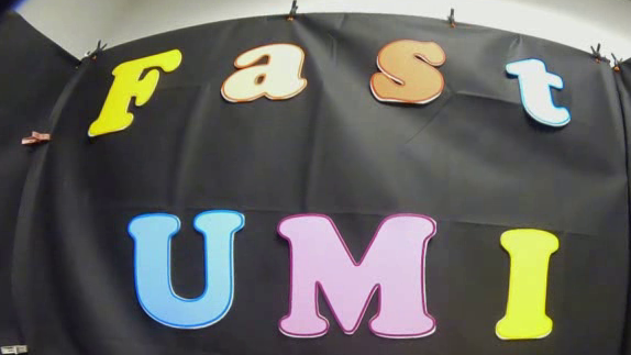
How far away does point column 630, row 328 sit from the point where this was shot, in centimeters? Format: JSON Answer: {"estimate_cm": 58.7}
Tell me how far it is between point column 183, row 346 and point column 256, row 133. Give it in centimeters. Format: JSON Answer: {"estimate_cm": 61.1}
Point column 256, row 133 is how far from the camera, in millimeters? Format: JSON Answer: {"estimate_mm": 901}
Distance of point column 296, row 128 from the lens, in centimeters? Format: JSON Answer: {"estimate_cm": 89.1}
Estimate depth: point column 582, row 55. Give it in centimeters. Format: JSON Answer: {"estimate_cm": 90.9}
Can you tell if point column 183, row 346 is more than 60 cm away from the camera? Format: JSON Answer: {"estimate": true}
